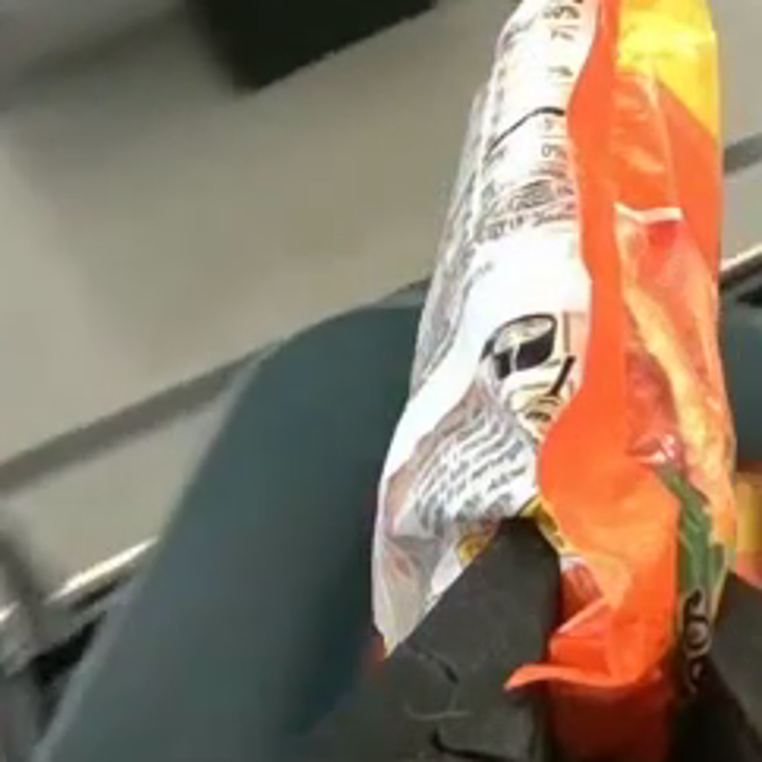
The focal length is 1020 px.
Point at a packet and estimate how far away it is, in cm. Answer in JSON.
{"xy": [565, 417], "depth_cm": 9.5}
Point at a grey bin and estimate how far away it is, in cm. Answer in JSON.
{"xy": [228, 653], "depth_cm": 30.6}
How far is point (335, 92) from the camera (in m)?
2.37
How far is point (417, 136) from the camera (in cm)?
218.6
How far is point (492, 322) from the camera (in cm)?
10.4
